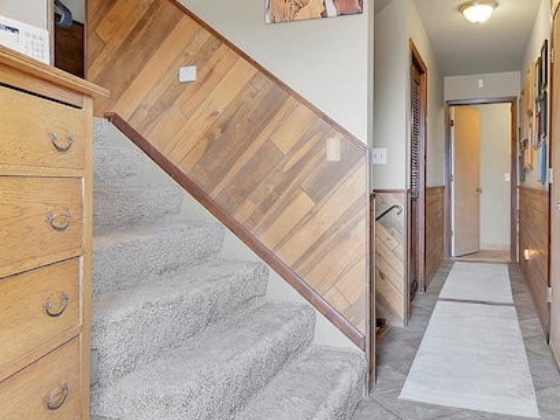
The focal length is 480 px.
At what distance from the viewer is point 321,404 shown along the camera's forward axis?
1853mm

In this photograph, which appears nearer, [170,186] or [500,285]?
[170,186]

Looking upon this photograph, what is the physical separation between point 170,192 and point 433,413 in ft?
5.52

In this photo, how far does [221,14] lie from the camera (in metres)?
2.58

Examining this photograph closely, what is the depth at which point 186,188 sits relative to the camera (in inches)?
105

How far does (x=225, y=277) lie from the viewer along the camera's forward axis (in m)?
2.20

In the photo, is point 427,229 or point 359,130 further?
point 427,229

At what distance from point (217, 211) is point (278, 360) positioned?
0.90m

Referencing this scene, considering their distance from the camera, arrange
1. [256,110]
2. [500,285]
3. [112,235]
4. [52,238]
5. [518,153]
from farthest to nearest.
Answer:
[518,153] > [500,285] > [256,110] > [112,235] > [52,238]

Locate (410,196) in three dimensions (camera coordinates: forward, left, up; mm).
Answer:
(3927, -1057, 116)

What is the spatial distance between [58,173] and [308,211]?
152cm

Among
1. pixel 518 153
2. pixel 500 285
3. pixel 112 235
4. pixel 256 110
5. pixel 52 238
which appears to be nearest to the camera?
pixel 52 238

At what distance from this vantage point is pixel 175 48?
269 centimetres

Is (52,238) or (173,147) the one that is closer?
(52,238)

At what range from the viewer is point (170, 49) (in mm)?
2698

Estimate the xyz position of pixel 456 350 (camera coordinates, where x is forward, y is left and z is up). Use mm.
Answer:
(3018, -1079, -858)

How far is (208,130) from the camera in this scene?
2.63 meters

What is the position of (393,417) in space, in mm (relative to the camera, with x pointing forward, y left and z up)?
(2200, -503, -919)

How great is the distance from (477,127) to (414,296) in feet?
12.8

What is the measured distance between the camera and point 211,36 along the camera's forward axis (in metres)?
2.61

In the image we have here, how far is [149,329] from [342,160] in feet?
4.04

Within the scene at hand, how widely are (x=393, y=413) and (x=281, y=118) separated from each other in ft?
4.95

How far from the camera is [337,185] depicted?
2.42 m
